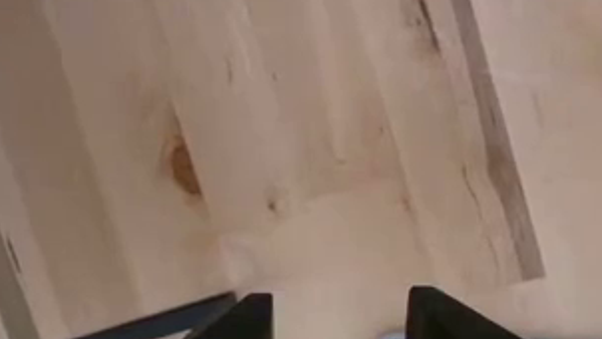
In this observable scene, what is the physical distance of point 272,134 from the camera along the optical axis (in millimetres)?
281

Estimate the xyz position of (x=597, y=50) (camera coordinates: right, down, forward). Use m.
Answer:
(0.116, -0.046, 0.256)

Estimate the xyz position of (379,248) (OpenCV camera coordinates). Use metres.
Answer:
(0.034, 0.034, 0.277)

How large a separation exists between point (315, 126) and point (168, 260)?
9.1 centimetres

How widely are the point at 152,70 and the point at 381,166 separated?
0.109m

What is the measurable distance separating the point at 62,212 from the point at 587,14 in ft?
0.792

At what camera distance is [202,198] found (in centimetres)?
28.8

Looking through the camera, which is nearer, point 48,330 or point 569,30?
point 569,30

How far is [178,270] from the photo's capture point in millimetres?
293

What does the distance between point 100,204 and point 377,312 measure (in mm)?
135

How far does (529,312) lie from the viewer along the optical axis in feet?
0.880

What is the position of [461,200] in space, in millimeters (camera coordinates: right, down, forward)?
(67, 13, 269)

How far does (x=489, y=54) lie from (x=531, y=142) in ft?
0.128

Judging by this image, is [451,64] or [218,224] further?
[218,224]

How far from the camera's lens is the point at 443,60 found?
0.266 meters

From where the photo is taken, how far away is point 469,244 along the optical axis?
270 millimetres

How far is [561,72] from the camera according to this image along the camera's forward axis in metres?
0.259

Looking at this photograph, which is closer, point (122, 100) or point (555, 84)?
point (555, 84)

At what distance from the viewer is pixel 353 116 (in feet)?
0.899

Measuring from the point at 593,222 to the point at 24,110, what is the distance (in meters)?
0.254

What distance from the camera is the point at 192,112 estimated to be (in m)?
0.286
